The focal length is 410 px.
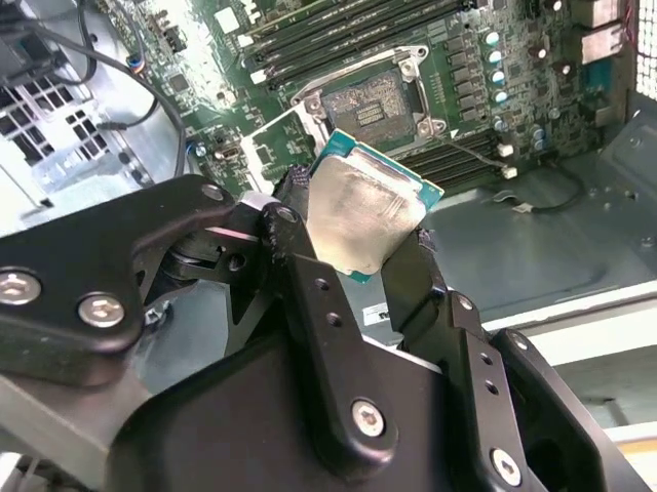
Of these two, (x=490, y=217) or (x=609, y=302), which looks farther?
(x=490, y=217)

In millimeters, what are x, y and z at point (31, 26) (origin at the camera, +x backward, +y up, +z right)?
(-233, 127, -171)

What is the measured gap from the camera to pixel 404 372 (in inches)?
3.36

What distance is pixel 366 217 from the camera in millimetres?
146

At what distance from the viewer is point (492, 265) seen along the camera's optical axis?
269 millimetres

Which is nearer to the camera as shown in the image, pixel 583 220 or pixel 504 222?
pixel 583 220

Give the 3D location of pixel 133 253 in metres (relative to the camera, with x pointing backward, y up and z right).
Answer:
(-0.074, -0.002, -0.035)

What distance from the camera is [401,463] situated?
2.58 inches

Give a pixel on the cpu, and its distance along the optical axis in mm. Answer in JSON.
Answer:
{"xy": [364, 211], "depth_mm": 145}

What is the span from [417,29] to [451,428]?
0.27 m

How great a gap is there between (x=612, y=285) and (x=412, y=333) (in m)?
0.16

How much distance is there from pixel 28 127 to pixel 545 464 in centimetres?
32.2

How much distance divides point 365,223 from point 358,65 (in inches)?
7.05

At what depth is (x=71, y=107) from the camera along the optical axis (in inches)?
11.90

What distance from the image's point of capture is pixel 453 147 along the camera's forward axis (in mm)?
316

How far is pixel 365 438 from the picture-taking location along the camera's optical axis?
5.9 centimetres

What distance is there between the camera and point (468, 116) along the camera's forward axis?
0.30m

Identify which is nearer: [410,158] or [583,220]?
[583,220]
